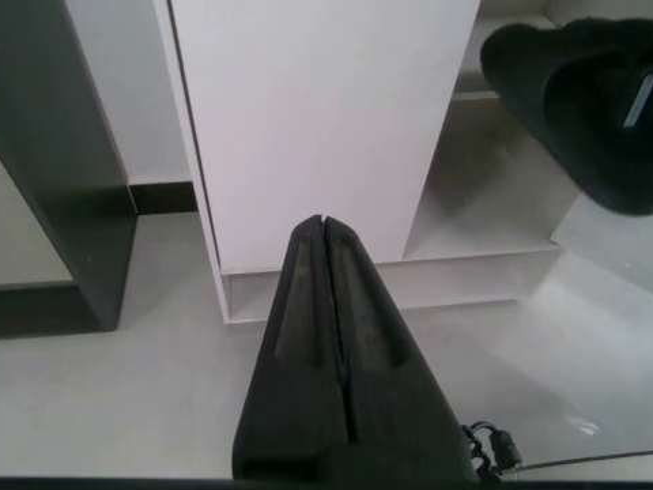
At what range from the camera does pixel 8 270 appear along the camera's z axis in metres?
0.501

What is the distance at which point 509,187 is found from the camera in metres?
0.689

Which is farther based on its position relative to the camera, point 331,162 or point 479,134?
point 479,134

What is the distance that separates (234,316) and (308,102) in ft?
1.209

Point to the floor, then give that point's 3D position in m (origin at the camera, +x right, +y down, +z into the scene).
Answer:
(57, 395), at (-0.367, 0.205, 0.571)

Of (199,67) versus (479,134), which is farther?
(479,134)

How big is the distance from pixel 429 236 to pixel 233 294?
11.67 inches

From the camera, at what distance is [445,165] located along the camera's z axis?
713mm

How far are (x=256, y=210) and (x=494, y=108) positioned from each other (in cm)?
47.3

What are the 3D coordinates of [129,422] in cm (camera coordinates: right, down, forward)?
(-26.0, 23.4, 56.0)

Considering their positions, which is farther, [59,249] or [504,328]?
[504,328]

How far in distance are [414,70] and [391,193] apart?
0.142 meters

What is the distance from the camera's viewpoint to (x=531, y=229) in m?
0.643

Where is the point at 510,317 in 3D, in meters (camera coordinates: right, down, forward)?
(0.283, 0.113, 0.713)

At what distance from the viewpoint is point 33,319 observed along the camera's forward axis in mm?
605

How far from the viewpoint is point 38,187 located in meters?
0.442

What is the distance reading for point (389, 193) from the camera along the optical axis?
1.625ft

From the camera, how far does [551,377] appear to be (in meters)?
0.661
